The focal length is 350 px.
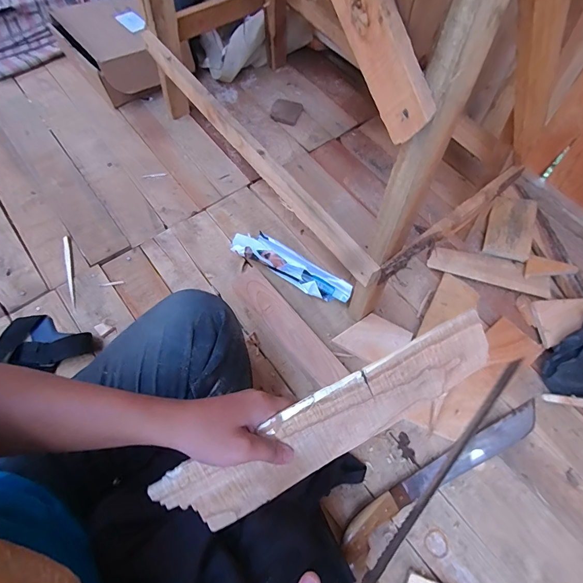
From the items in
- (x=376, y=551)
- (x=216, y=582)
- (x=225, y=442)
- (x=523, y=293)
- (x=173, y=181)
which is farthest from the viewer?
(x=173, y=181)

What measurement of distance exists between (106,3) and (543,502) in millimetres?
1508

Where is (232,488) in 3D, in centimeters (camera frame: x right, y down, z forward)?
(-5.8, 19.2, 34.3)

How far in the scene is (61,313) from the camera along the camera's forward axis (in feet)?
2.323

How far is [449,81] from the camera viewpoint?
0.317m

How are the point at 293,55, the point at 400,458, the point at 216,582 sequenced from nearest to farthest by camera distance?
the point at 216,582 → the point at 400,458 → the point at 293,55

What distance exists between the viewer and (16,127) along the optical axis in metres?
0.893

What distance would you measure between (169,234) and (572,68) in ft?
2.942

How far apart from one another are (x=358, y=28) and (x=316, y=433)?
15.67 inches

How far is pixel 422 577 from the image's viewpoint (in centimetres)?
52.5

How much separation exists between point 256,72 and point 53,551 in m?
1.130

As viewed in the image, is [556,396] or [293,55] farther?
[293,55]

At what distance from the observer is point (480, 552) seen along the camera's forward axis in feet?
1.793

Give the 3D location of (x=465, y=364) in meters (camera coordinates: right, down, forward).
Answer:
(0.187, 0.079, 0.376)

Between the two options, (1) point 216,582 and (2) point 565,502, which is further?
(2) point 565,502

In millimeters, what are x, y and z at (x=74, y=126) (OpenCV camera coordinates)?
(-570, -433, 943)

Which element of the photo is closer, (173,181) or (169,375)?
(169,375)

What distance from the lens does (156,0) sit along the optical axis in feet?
2.273

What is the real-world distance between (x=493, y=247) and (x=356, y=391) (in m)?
0.622

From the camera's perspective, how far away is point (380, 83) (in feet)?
1.183

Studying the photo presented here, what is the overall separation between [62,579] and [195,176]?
0.772 m

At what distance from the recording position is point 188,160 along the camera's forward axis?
0.878 m

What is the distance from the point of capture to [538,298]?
0.727 metres
